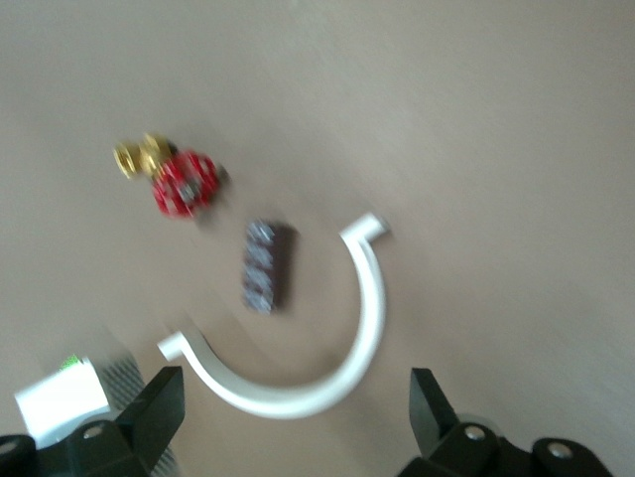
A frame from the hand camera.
measured fingertip distance to the white curved clamp at (265, 401) - 13cm.
depth of the dark brown electrolytic capacitor at (270, 238) - 26cm.
up-down alignment to the dark brown electrolytic capacitor at (270, 238), tool frame - Up 6cm.
L/R of the dark brown electrolytic capacitor at (270, 238) w.r.t. gripper - Left.
